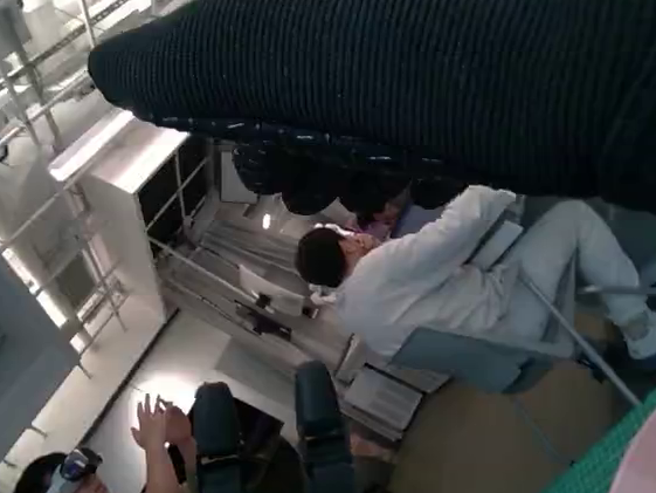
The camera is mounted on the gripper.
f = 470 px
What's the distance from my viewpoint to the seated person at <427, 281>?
I'd estimate 133 cm.
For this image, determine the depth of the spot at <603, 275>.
Close to 139 cm.
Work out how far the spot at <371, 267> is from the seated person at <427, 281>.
Best guess: 16 cm.
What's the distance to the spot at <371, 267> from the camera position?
136 cm.
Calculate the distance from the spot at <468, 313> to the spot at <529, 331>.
Estimated: 17 cm.
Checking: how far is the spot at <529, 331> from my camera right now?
It's about 131 cm away.
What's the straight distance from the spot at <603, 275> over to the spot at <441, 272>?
I get 49 cm.
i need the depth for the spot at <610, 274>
Maybe 138 cm.
